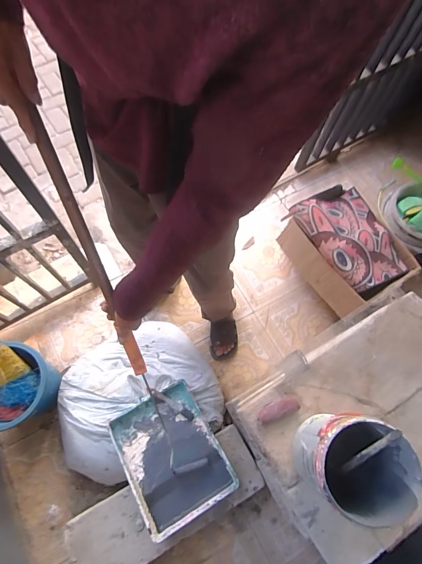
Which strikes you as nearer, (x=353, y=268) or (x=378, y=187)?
(x=353, y=268)

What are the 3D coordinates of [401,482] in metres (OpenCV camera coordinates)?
(0.368, 0.387, 0.594)

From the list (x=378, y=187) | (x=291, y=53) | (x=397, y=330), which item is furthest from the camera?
(x=378, y=187)

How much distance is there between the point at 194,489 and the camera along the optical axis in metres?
0.932

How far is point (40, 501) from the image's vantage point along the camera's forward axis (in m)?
0.995

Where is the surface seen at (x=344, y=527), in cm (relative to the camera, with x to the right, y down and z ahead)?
(29.4, 54.4, 67.1)

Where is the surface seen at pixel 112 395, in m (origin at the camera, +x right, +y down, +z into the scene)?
(-0.330, 0.381, 1.012)

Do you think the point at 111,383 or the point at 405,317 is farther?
the point at 111,383

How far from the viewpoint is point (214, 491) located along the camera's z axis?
0.902 meters

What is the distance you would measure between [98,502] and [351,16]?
1.201m

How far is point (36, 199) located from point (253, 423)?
758 millimetres

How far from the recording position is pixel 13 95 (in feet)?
1.284

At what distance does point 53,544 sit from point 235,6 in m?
1.356

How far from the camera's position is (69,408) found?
3.272 ft

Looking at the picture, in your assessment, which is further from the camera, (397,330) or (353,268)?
(353,268)

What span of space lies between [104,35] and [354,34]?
6.42 inches

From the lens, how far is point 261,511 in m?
1.013

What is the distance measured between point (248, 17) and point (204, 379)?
103.3 centimetres

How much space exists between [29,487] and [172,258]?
108.2 centimetres

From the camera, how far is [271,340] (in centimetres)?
124.4

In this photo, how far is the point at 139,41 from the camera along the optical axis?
0.701 feet

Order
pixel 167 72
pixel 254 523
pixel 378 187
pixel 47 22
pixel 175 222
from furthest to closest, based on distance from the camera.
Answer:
1. pixel 378 187
2. pixel 254 523
3. pixel 175 222
4. pixel 47 22
5. pixel 167 72

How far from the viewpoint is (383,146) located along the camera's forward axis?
1.710 meters
